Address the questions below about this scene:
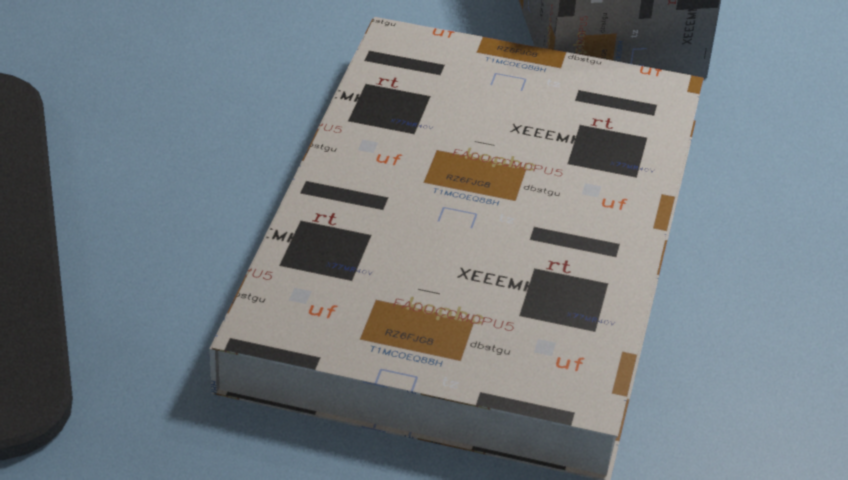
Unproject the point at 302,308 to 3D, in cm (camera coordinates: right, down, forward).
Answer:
(-4.4, 2.5, 67.0)

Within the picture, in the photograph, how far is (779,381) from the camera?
687 mm

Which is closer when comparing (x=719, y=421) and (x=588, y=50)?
(x=719, y=421)

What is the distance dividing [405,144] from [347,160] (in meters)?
0.026

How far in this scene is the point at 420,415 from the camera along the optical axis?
0.651 meters

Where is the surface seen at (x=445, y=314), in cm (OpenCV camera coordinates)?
(0.8, 2.7, 67.1)

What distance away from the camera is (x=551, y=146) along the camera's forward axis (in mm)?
747

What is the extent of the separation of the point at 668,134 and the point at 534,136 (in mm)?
56

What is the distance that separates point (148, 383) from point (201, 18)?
23.3cm

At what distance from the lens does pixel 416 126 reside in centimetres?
75.3

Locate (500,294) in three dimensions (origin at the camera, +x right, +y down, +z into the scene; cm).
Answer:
(2.8, 2.0, 68.0)

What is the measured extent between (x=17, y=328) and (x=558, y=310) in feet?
0.653

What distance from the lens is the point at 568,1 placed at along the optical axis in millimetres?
786

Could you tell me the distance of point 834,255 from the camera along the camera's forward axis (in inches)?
29.20

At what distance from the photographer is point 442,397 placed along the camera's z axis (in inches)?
25.18

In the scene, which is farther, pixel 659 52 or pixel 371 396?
pixel 659 52

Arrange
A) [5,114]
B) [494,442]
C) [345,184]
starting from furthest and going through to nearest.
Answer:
[5,114] → [345,184] → [494,442]

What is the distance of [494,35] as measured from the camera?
84.6cm

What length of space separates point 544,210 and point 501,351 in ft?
0.265

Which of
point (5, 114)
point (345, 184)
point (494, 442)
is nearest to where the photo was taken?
point (494, 442)

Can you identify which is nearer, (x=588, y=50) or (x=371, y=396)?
(x=371, y=396)

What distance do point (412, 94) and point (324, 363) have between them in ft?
0.532

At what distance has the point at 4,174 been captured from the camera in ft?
2.430
